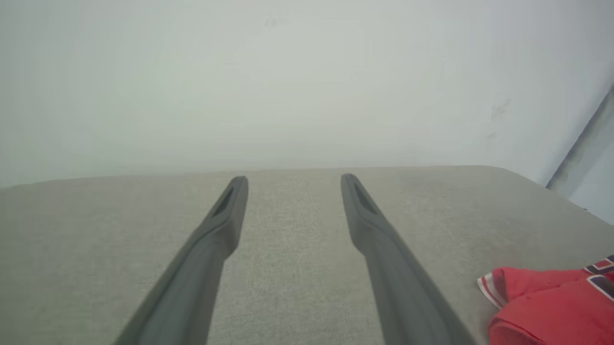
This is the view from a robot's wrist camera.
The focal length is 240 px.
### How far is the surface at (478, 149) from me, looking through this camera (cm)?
~78.6 centimetres

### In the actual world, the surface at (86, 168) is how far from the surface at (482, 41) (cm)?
~103.5 centimetres

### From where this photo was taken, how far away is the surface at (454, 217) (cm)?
~35.8 centimetres

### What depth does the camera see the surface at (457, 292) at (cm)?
~24.4 centimetres

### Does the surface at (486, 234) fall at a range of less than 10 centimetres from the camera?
no

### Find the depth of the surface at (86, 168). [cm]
~52.9 centimetres

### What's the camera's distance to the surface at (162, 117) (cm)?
~51.5 centimetres

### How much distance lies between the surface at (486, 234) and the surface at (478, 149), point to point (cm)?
~58.4 centimetres

